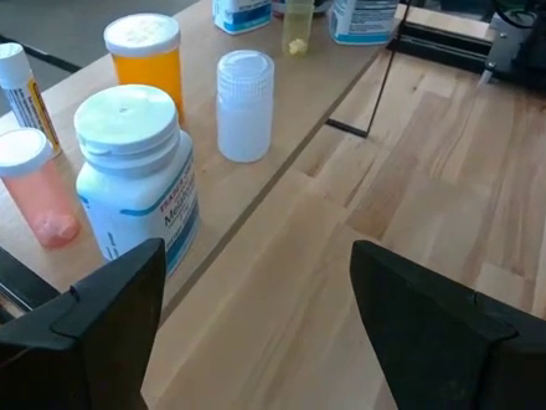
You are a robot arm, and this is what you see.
Query: Would a stick that only spans the distance from the camera to the big white bottle at pixel (134, 167) be long enough to touch the orange bottle at pixel (144, 55) from the camera?
Result: No.
Query: If x increases rightward in the image, is the image x of the big white bottle at pixel (134, 167) minus the image x of the pink bottle at pixel (34, 186) positive or negative?
Result: Positive.
Query: Which side of the frame, left or right, would you cut away to lose the pink bottle at pixel (34, 186) while keeping the big white bottle at pixel (134, 167)?
Result: Left.
Query: If both were identical tools, which would look larger to this wrist camera, the orange bottle at pixel (144, 55) or the big white bottle at pixel (134, 167)?
Result: The big white bottle.
Query: If the gripper shifted slightly right, as seen from its camera, would its distance to the orange bottle at pixel (144, 55) become larger or smaller?
Result: Larger.
